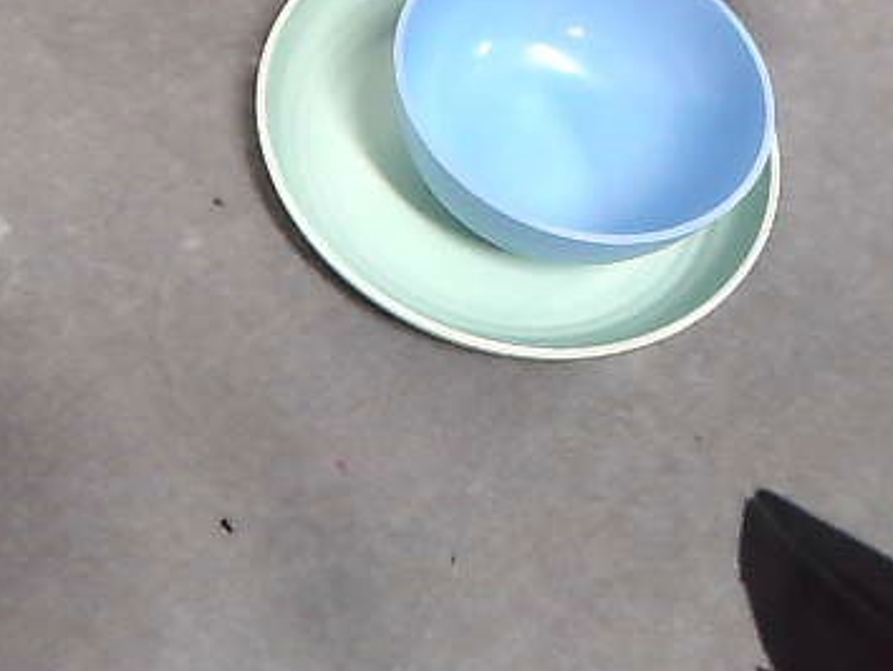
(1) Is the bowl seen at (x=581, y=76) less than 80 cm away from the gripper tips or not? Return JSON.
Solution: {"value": true}
